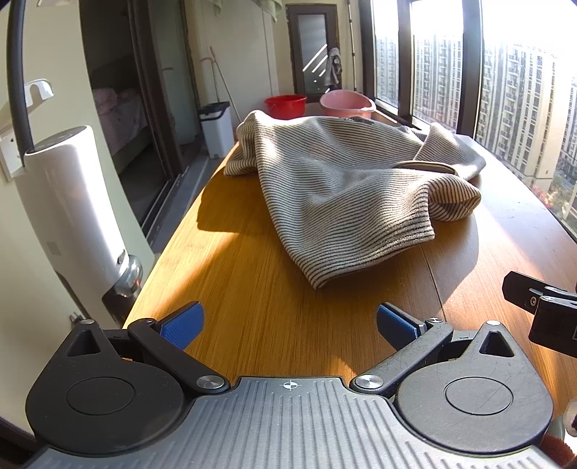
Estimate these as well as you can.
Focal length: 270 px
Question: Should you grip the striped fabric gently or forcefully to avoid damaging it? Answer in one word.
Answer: Gently

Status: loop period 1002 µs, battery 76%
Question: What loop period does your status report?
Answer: 1002 µs

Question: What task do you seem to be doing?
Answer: I seem to be folding or straightening a striped garment on a wooden table.

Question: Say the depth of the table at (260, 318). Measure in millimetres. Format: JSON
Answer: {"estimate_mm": 191}

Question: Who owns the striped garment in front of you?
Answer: I can't tell who owns it from the photo.

